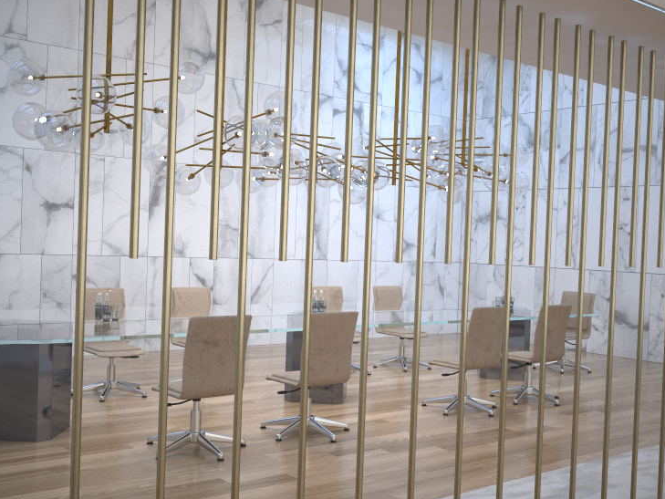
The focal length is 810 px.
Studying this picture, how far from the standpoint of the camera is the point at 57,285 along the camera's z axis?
9800 millimetres

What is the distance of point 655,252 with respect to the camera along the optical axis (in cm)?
1146

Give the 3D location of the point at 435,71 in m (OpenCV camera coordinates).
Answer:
(1.75, -3.02, 13.78)

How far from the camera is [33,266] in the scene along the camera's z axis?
961 cm

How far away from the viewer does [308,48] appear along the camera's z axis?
1208cm

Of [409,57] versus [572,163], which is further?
[572,163]

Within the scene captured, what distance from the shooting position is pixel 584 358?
1150 centimetres

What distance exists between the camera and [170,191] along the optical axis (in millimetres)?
2174

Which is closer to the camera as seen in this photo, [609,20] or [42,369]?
[609,20]

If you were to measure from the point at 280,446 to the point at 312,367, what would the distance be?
0.63 metres

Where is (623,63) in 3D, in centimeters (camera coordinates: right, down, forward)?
(126, -81, 353)

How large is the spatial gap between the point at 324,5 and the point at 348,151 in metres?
1.04

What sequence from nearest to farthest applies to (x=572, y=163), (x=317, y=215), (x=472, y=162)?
(x=472, y=162)
(x=572, y=163)
(x=317, y=215)

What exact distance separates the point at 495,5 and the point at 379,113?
9.82 m

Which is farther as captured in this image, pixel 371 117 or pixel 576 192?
pixel 576 192

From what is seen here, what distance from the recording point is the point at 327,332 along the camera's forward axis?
243 inches

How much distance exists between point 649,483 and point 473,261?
349 inches

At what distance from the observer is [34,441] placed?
5.85 metres

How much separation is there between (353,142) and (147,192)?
122 inches

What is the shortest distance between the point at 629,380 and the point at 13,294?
7.38 m

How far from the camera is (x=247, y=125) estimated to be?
2323 millimetres

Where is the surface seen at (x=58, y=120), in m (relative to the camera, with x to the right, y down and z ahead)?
(-1.96, -0.92, 5.79)

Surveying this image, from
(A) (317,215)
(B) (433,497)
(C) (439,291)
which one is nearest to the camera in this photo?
(B) (433,497)
